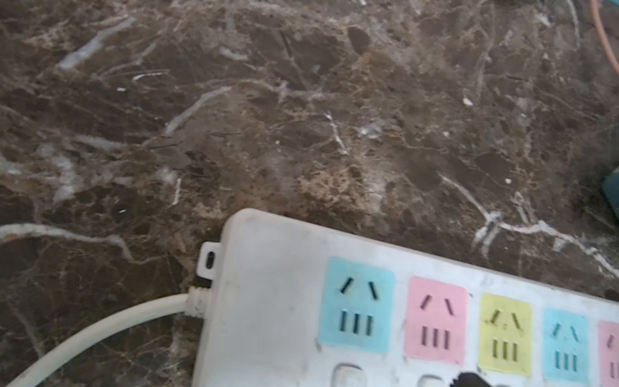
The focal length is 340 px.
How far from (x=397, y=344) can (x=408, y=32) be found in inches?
7.20

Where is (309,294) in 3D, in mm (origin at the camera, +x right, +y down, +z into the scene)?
(-1, 40, 141)

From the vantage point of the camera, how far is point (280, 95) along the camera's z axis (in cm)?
18.9

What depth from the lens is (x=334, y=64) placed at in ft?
0.675

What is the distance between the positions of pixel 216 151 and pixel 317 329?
93 mm

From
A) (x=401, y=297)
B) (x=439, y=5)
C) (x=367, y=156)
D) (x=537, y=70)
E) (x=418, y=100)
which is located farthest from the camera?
(x=537, y=70)

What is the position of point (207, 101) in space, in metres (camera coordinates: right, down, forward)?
(-0.053, -0.044, 0.172)

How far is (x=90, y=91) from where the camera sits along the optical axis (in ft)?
0.499

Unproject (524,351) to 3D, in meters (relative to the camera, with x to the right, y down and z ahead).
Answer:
(0.108, 0.075, 0.177)

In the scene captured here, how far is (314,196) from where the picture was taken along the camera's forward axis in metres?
0.185

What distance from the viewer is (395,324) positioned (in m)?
0.153

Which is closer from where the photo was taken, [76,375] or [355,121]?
[76,375]

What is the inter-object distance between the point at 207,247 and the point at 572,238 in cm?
25.2

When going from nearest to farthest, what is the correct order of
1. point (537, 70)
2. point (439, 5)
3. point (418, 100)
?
point (418, 100), point (439, 5), point (537, 70)

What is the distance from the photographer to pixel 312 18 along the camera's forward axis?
0.207m

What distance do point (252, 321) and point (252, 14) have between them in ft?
0.509

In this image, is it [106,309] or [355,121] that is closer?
[106,309]

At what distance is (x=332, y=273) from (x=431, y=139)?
0.119 m

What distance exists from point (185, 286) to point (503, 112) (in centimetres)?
23.7

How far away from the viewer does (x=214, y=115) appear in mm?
172

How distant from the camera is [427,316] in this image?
0.525 feet

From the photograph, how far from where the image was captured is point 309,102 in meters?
0.194
